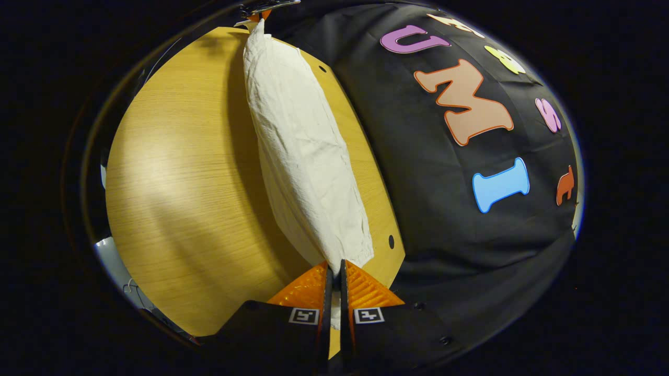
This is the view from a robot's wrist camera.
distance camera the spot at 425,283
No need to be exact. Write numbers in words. Six hundred twenty-eight millimetres.
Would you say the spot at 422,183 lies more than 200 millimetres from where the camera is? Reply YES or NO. YES.
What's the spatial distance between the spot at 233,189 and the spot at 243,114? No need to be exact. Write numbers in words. One hundred twenty-eight millimetres.
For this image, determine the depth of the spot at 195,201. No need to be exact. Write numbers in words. One hundred twenty-four millimetres.
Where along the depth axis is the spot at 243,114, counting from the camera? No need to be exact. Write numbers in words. One hundred ninety-two millimetres.
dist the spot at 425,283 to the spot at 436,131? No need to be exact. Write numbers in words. Seven hundred eighty-six millimetres.
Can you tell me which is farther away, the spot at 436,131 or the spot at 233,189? The spot at 436,131.
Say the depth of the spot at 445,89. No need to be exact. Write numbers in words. Four hundred nineteen millimetres.
